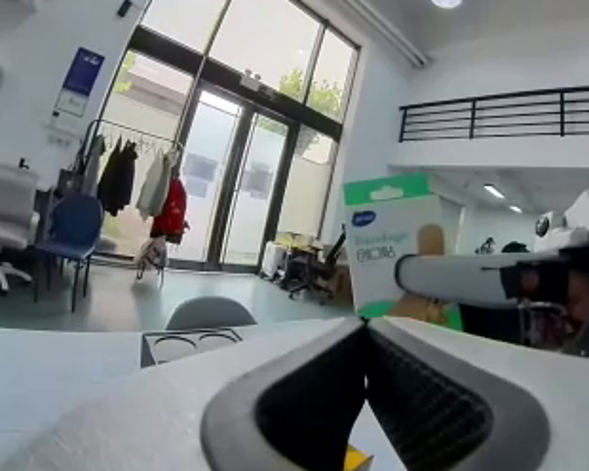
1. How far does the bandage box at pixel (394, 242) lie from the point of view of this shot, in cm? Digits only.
19.6
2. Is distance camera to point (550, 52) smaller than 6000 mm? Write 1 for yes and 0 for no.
1
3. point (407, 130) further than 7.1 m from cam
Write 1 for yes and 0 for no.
0
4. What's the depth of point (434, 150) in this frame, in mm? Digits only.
4615
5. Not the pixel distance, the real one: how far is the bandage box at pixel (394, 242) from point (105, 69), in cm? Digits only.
358.7
